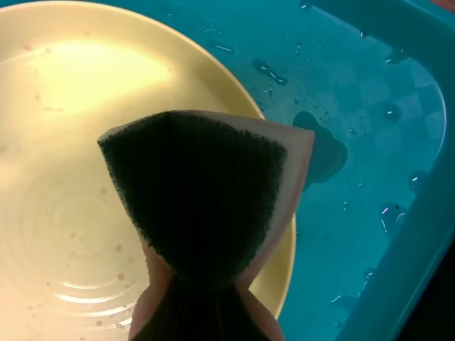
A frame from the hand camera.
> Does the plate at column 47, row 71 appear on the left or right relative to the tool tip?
Left.
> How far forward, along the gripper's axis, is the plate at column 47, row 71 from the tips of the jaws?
7.2 cm.
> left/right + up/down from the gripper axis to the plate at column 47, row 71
6.9 cm to the left, 5.4 cm up.
